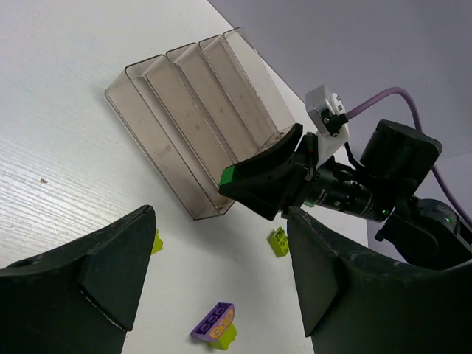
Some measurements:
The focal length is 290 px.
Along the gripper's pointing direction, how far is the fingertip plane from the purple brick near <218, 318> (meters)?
The purple brick near <218, 318> is 0.020 meters ahead.
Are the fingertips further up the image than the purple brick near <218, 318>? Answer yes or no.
Yes.
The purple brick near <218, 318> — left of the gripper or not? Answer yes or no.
yes
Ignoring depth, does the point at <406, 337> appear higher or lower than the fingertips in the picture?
The point at <406, 337> is lower in the picture.
